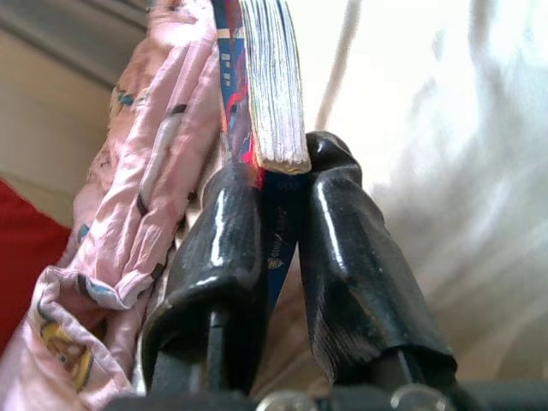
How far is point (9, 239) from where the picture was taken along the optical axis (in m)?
0.824

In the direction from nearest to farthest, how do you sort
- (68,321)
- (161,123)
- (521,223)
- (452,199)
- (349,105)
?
(521,223), (452,199), (349,105), (68,321), (161,123)

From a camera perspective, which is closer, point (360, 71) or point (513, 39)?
point (513, 39)

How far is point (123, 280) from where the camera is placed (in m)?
0.417

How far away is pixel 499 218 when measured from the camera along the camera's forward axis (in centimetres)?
13.6

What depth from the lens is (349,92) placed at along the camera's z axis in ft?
0.812

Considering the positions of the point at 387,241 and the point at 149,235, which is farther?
the point at 149,235

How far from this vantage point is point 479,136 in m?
0.155

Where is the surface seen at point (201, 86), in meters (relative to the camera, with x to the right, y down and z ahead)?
(-0.092, -0.154, 0.451)

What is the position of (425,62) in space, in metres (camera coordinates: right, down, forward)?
(0.091, -0.082, 0.198)

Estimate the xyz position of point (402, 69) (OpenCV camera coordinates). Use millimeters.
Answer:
(82, -83, 211)

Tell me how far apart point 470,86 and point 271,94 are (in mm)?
136

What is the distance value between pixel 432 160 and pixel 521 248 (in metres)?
0.059

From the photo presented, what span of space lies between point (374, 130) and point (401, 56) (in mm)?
54

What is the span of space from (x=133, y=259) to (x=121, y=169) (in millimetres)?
128

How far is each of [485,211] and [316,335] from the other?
0.357 feet

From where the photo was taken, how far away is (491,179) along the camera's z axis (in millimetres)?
144

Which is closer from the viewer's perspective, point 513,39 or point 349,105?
point 513,39

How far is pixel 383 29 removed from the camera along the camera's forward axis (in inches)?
9.60

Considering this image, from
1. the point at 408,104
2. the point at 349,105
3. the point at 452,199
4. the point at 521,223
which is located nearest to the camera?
the point at 521,223

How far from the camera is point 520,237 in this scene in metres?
0.128

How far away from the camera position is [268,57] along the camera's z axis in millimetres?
87

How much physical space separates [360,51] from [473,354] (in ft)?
0.701
